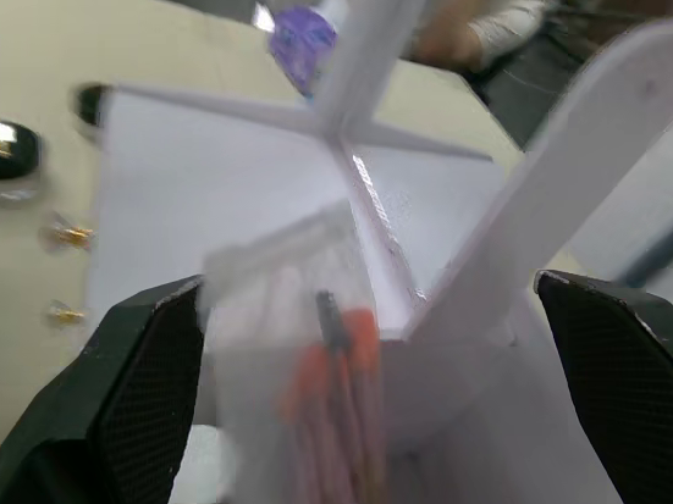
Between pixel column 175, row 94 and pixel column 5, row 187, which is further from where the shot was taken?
pixel column 5, row 187
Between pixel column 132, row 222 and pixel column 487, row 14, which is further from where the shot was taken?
pixel column 487, row 14
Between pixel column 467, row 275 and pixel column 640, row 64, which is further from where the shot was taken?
pixel column 467, row 275
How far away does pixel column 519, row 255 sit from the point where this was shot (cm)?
15.1
